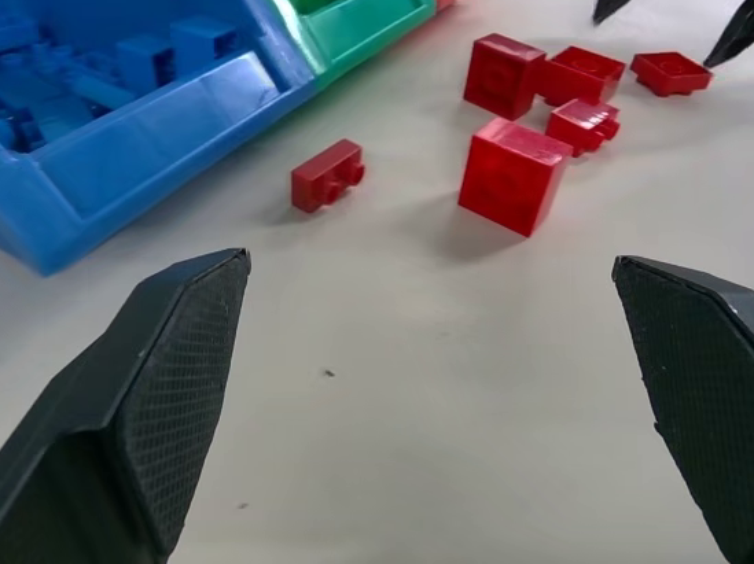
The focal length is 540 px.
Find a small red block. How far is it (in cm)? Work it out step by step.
Pixel: (503, 66)
Opposite edges: (492, 112), (512, 40)
Span in pixels = √((512 - 492)² + (112 - 40)²) = 75 px
Physical span ≈ 3.6 cm
Depth = focal length · physical span / span in pixels = 540 · 3.6 / 75 = 25.9 cm
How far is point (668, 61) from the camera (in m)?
0.330
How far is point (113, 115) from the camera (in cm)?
16.1
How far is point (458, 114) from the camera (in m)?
0.280
